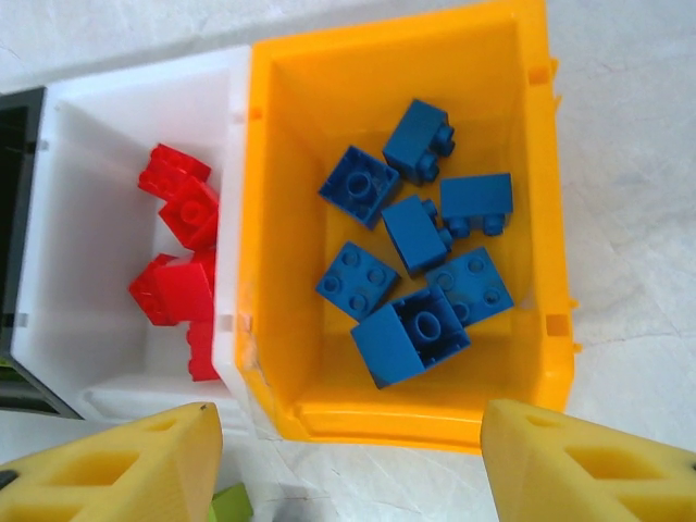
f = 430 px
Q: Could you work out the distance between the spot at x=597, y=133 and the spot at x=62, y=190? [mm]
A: 276
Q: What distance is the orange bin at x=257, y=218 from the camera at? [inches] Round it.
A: 7
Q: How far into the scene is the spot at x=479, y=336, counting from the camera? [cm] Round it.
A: 21
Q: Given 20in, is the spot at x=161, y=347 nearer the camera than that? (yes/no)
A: yes
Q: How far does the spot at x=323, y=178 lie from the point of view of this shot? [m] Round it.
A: 0.24
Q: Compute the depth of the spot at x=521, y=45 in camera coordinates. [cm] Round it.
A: 16
